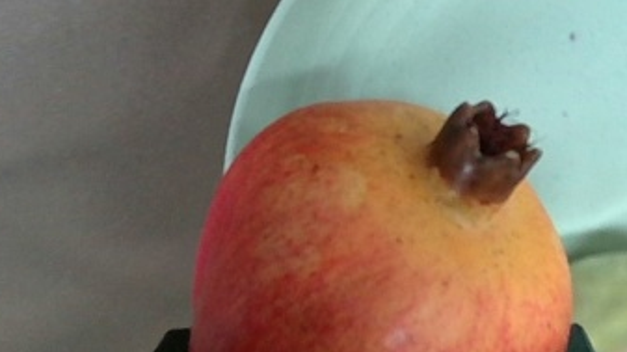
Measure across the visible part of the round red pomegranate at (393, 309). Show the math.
Actual size ≈ 6.6 cm
Endpoints: (194, 309), (572, 309)
Size in pixels = 572 - 194 = 378 px
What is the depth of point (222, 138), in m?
0.214
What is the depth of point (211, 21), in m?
0.200
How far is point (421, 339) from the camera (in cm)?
10.9
